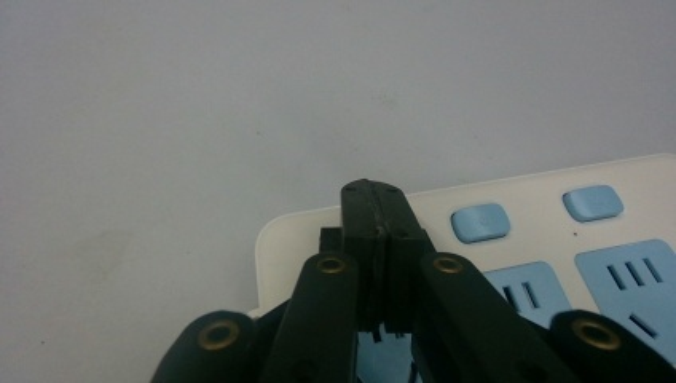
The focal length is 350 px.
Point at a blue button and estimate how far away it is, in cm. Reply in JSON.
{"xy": [480, 222], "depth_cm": 11.3}
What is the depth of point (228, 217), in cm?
14.5
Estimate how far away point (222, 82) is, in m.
0.181
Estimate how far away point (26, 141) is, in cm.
16.1
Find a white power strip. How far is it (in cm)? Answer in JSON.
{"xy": [547, 236], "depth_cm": 11.3}
